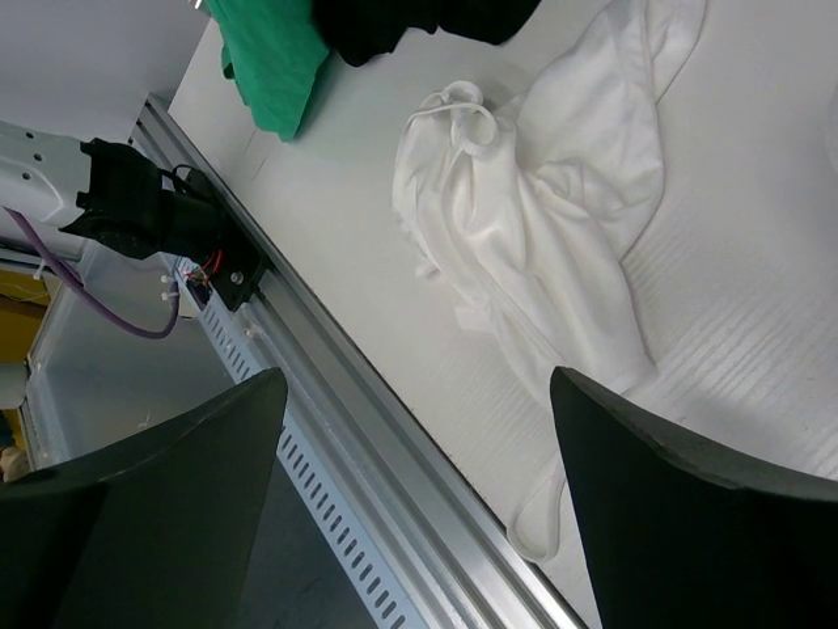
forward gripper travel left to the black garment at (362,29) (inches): 15.2
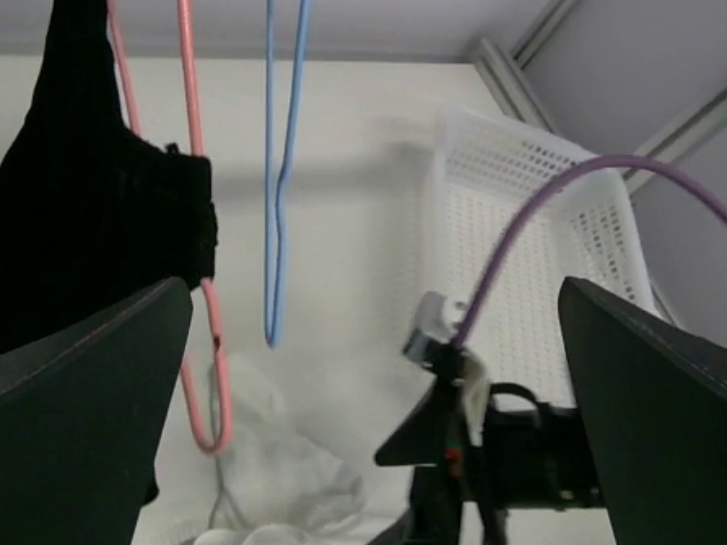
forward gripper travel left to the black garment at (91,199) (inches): 6.4
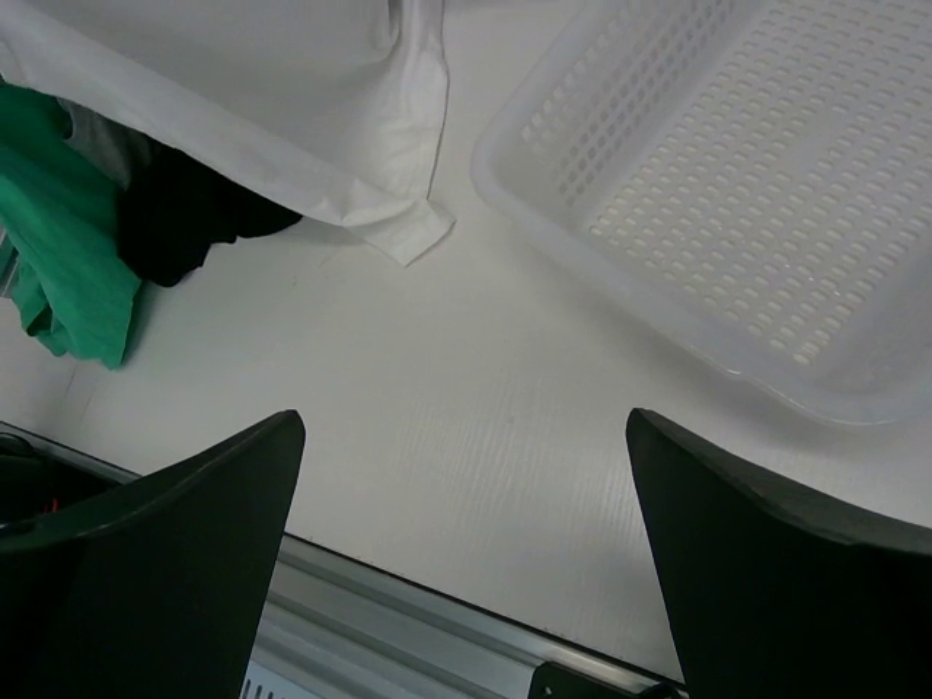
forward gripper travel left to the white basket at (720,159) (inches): 10.7
